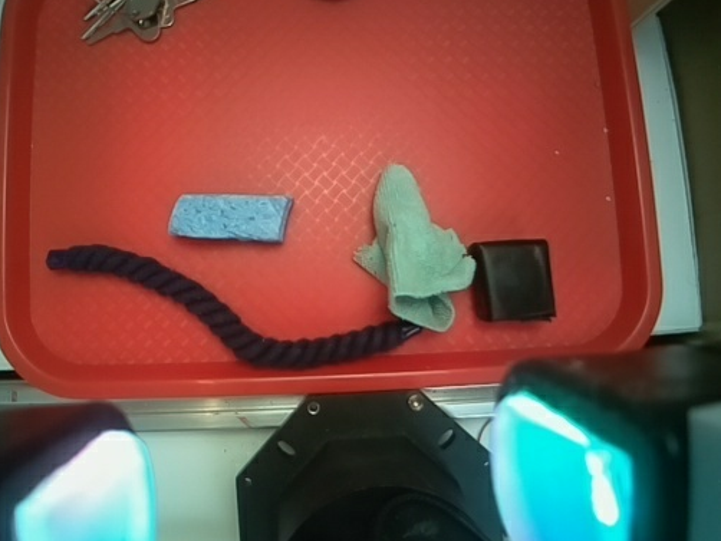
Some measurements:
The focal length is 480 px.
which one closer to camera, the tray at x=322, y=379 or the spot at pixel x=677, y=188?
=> tray at x=322, y=379
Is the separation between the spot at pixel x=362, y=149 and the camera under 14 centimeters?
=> No.
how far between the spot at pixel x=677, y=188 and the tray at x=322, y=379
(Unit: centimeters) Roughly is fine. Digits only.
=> 28
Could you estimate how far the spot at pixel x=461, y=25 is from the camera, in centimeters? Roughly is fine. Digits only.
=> 32
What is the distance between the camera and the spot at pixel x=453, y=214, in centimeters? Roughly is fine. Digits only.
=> 32
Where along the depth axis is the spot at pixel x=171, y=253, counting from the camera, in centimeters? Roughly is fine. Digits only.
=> 30
